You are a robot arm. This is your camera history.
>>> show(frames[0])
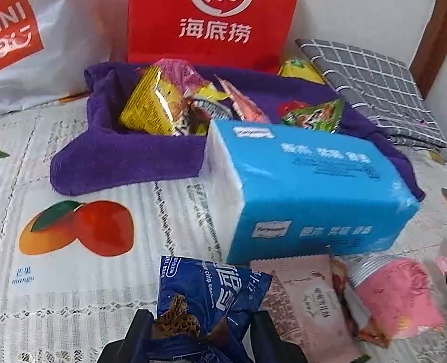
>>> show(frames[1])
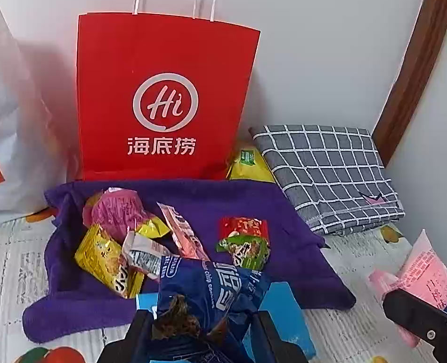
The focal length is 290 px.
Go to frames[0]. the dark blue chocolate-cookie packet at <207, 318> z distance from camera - 10.0 centimeters
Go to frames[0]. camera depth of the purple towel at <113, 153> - 20.1 centimeters
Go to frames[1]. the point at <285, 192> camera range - 46.2 centimeters
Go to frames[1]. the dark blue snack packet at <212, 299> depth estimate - 10.5 centimeters
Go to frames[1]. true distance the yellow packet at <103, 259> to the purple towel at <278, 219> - 26.7 centimeters
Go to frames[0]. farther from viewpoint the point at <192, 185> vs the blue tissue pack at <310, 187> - the point at <192, 185>
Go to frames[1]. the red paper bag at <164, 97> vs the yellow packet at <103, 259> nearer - the yellow packet
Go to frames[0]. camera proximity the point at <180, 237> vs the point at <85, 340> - the point at <85, 340>
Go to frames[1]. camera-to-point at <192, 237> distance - 34.7 centimeters
